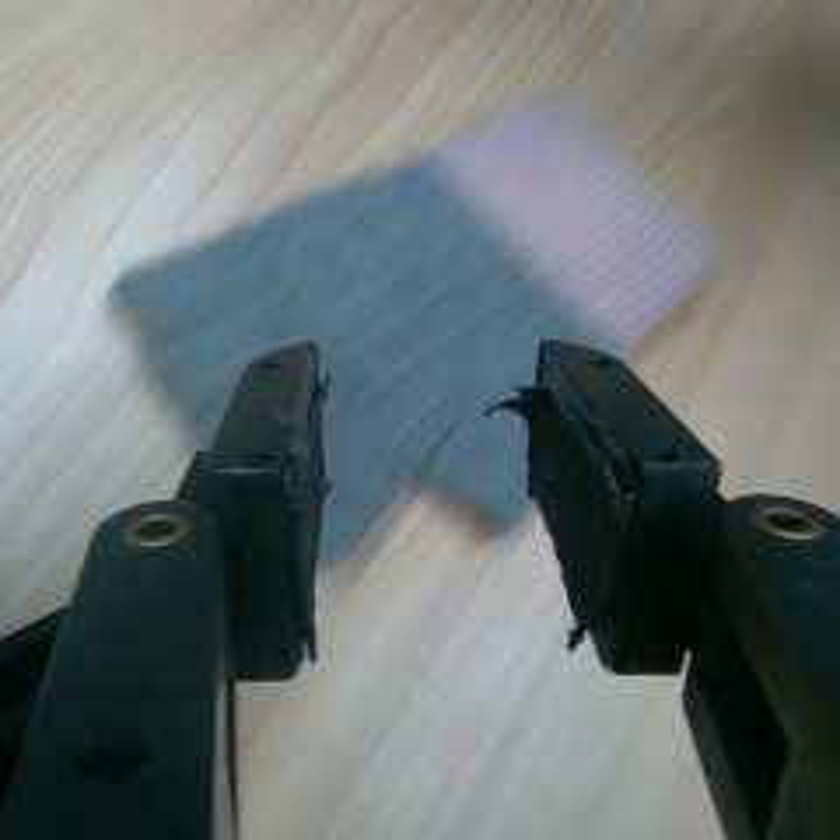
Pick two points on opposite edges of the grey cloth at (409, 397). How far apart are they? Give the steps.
True span ≈ 12.0 cm
Edge pixels: (244, 228), (523, 514)
Span in the image = √((523 - 244)² + (514 - 228)²) = 400 px
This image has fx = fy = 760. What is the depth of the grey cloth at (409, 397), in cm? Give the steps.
Distance from the camera = focal length × true span / span in the image = 760 × 12.0 / 400 = 22.8 cm
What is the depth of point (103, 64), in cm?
24.7
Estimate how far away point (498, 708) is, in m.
0.192
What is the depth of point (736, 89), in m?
0.353
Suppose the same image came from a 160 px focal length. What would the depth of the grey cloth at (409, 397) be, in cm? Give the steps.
Distance from the camera = focal length × true span / span in the image = 160 × 12.0 / 400 = 4.8 cm
